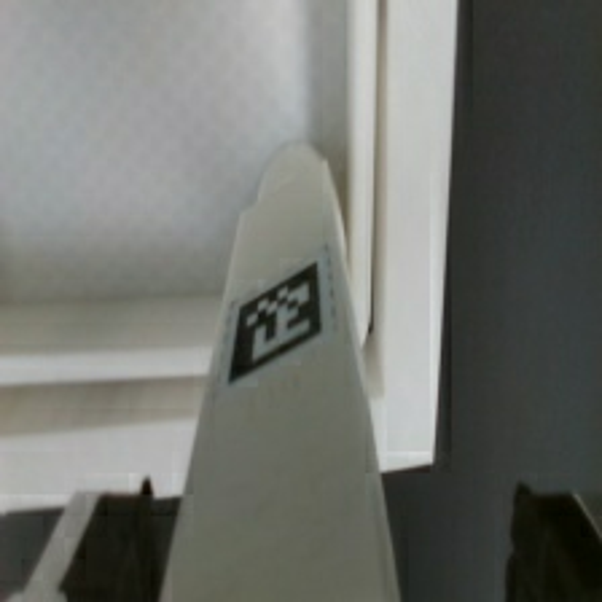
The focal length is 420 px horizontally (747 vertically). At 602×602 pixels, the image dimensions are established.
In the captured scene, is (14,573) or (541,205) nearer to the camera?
(541,205)

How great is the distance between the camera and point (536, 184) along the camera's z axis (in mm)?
170

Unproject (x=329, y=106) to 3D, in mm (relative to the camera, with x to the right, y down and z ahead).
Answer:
(9, -39, 157)

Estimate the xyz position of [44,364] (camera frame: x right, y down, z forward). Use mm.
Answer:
(-100, 15, 163)

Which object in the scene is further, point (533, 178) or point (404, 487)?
point (404, 487)

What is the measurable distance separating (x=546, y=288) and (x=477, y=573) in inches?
3.62

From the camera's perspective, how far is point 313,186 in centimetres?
13.3

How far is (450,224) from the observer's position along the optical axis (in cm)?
17.3

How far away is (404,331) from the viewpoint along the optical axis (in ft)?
0.499

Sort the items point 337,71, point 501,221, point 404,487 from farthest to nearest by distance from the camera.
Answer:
1. point 404,487
2. point 501,221
3. point 337,71

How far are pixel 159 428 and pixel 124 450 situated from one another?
0.049 feet

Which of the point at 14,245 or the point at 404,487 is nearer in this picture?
the point at 14,245

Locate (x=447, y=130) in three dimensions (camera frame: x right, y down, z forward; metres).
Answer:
(0.044, -0.029, 0.133)

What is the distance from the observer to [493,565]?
219 mm

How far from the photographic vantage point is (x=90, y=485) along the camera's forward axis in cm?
16.7

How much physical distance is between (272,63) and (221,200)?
0.036 meters

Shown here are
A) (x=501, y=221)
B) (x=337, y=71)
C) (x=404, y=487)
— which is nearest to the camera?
(x=337, y=71)

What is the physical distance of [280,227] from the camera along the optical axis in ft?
0.396

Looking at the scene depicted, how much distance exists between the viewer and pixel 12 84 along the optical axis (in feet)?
0.509

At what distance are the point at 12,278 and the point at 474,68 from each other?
187mm

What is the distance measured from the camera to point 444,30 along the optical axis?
12.6cm
